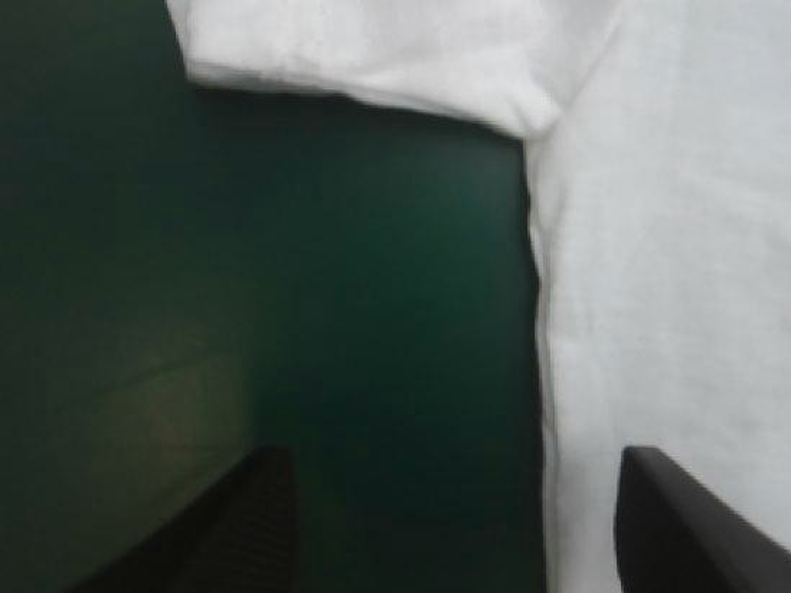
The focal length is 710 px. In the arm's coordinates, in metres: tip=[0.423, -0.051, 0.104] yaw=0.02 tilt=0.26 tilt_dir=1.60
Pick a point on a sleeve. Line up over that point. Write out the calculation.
Sleeve: pixel (500, 64)
Spot straight below the gripper: (463, 459)
Gap right in the image ≈ 0.009 m
Gap up in the image ≈ 0.075 m
Image right, in the arm's axes = (cos(yaw), sin(yaw)) = (cos(0.02), sin(0.02)) = (1.000, 0.020)
Image up, in the arm's axes = (-sin(yaw), cos(yaw)) = (-0.020, 1.000)
Move = gap right · image right + gap up · image up = 0.009 · (1.000, 0.020) + 0.075 · (-0.020, 1.000) = (0.007, 0.075) m
New position = tip + move = (0.423, -0.051) + (0.007, 0.075) = (0.430, 0.024) m
Distance to move = √(0.007² + 0.075²) = 0.075 m
Lined up already (within 0.02 m)? 0.075 ≥ 0.02, so no
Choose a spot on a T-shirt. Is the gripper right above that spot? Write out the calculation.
T-shirt: pixel (725, 147)
Spot straight below the gripper: (463, 459)
Gap right in the image ≈ 0.051 m
Gap up in the image ≈ 0.059 m
Image right, in the arm's axes = (cos(yaw), sin(yaw)) = (cos(0.02), sin(0.02)) = (1.000, 0.020)
Image up, in the arm's axes = (-sin(yaw), cos(yaw)) = (-0.020, 1.000)
Move = gap right · image right + gap up · image up = 0.051 · (1.000, 0.020) + 0.059 · (-0.020, 1.000) = (0.050, 0.060) m
New position = tip + move = (0.423, -0.051) + (0.050, 0.060) = (0.473, 0.009) m
Distance to move = √(0.050² + 0.060²) = 0.078 m
Lined up (within 0.02 m)? 0.078 ≥ 0.02, so no
